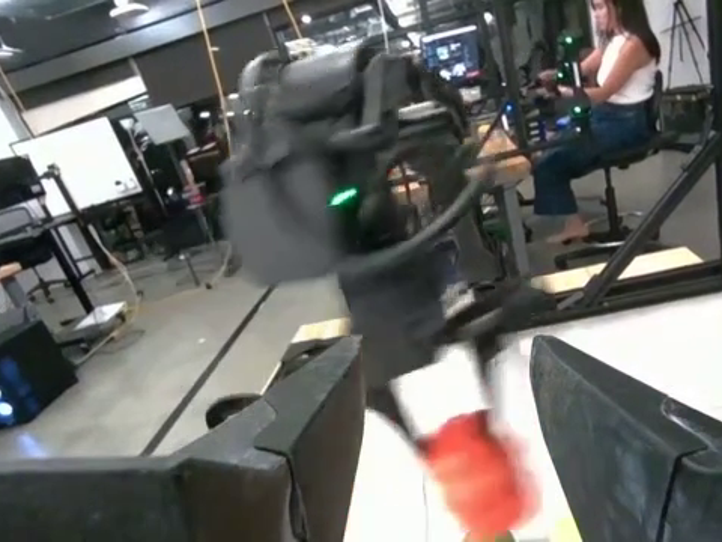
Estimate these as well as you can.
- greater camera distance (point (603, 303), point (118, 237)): point (118, 237)
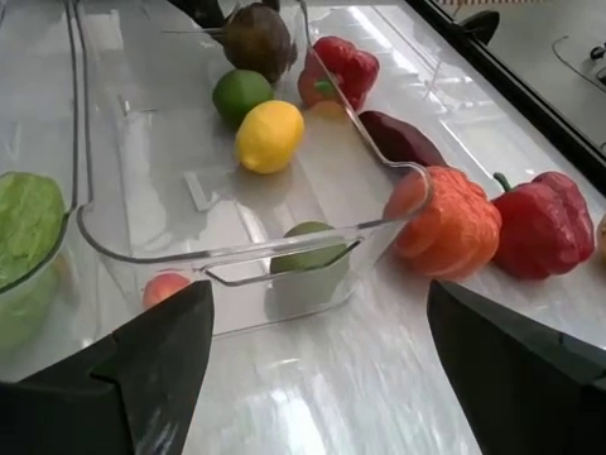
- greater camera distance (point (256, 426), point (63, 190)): point (63, 190)
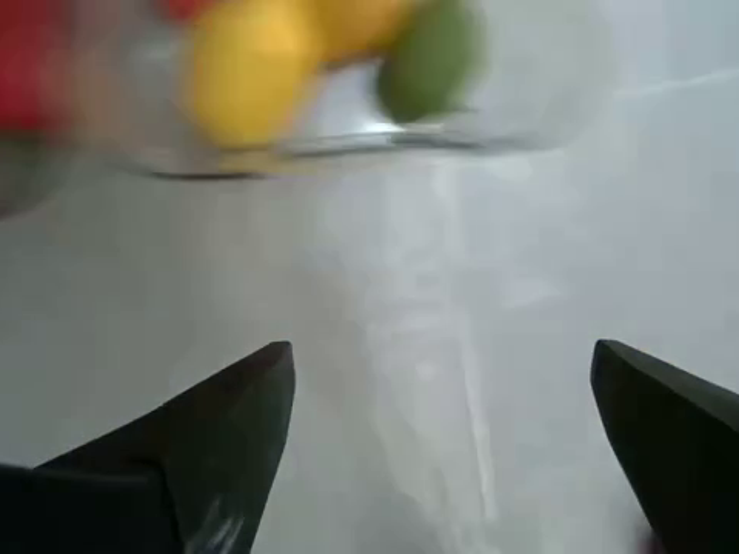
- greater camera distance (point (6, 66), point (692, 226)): point (692, 226)
